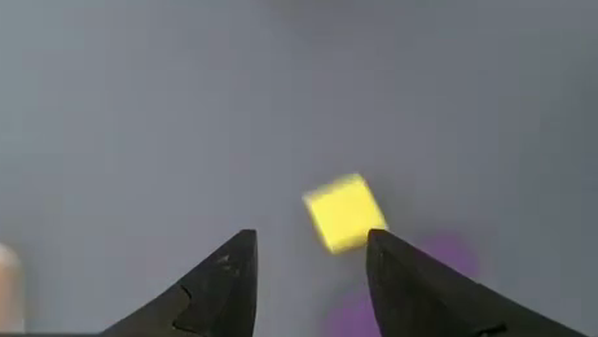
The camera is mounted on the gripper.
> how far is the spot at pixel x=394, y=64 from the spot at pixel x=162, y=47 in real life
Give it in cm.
14.7
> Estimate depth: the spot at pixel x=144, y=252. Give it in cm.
23.4
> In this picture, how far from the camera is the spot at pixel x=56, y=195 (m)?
0.258
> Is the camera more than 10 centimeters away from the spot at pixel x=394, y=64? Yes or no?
yes
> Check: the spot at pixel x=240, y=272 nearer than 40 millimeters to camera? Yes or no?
no
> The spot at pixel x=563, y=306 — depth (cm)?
18.5
